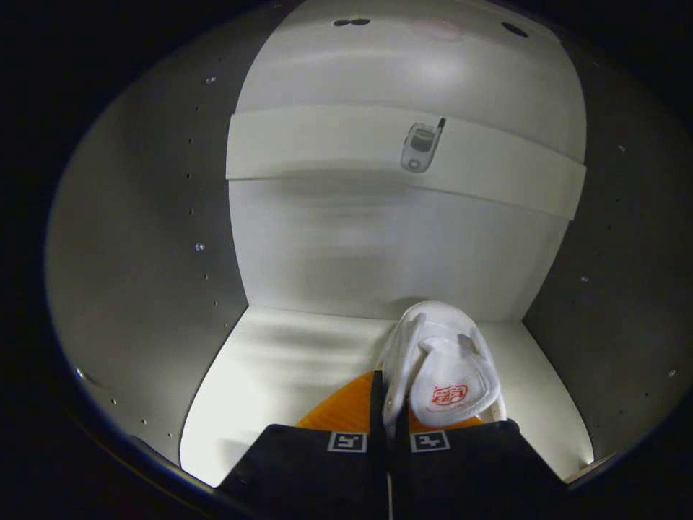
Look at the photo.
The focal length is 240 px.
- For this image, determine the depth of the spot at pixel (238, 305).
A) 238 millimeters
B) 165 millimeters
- A)
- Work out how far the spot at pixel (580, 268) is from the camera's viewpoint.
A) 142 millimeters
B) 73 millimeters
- A)
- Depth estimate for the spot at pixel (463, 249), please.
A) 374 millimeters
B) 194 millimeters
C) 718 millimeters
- B)
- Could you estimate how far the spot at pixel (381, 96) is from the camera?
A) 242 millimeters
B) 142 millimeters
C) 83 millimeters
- B)
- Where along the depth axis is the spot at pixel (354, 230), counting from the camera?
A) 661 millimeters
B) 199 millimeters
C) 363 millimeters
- B)
